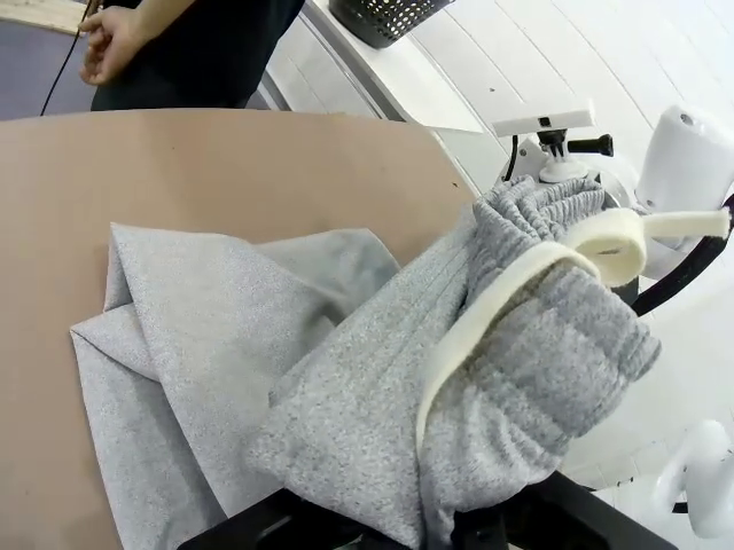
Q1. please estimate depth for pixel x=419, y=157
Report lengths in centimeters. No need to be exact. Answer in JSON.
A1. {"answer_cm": 64}

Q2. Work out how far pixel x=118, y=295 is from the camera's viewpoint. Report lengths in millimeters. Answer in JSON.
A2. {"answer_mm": 210}

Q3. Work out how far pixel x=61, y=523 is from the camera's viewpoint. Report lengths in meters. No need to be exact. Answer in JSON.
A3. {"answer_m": 0.13}

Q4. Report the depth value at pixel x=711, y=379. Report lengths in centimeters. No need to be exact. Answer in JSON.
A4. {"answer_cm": 135}

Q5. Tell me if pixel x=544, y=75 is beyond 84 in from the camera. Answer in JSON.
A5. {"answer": false}

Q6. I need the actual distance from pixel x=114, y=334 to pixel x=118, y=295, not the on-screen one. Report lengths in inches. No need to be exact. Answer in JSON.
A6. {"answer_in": 1}

